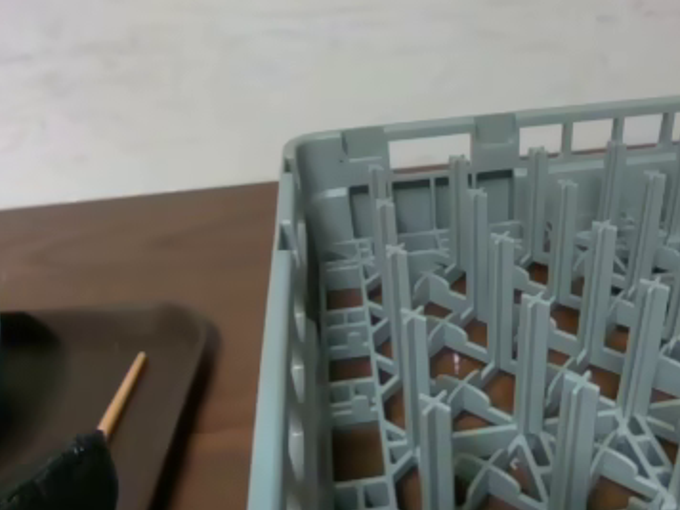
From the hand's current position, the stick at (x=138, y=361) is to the left.
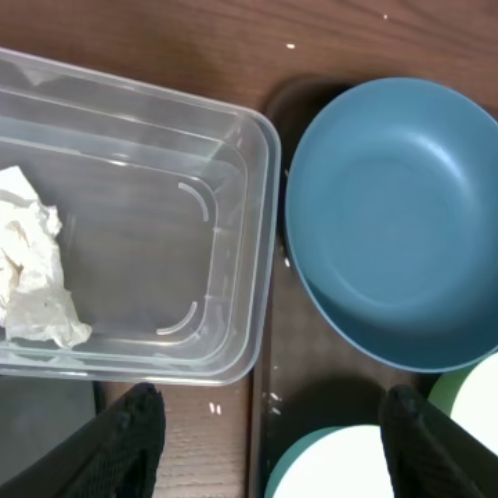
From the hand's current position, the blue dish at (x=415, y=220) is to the right.
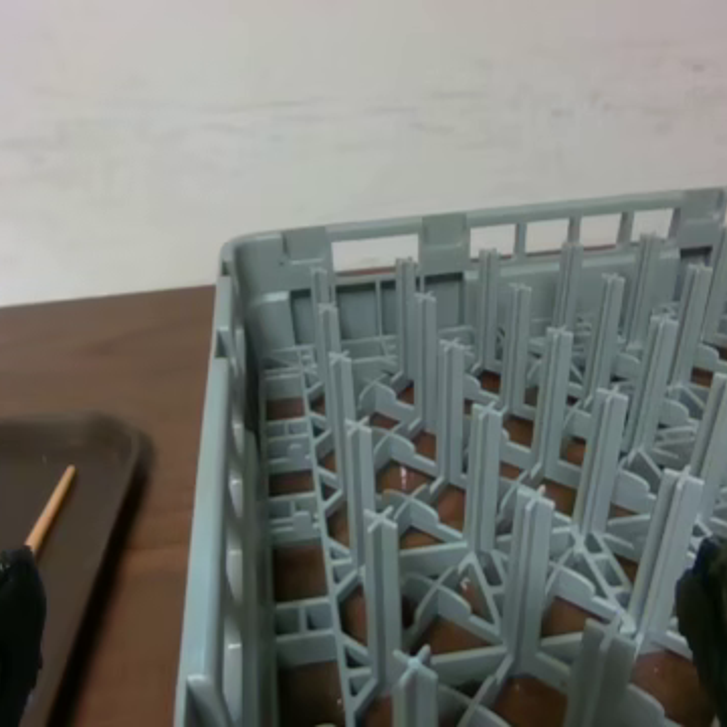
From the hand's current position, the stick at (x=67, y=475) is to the left.
